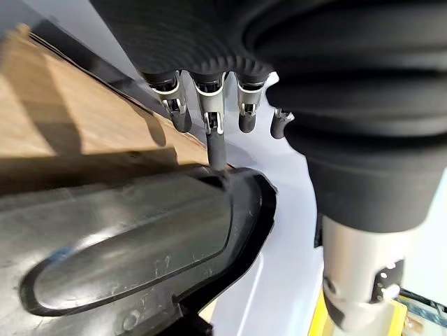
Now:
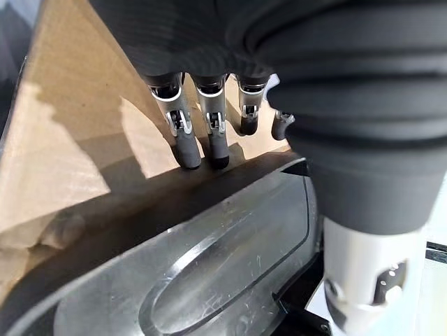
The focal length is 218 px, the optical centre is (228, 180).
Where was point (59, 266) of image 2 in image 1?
out of view
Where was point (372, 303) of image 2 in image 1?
on the gripper
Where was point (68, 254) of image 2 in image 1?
out of view
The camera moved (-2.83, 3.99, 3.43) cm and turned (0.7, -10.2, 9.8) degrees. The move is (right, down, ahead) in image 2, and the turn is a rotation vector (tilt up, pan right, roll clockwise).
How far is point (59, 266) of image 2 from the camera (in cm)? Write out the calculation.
In image 1: out of view, so can't triangulate
Depth: about 9.8 cm
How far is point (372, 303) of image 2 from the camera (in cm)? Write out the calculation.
In image 1: it moves with the camera, so can't triangulate
Depth: about 7.1 cm
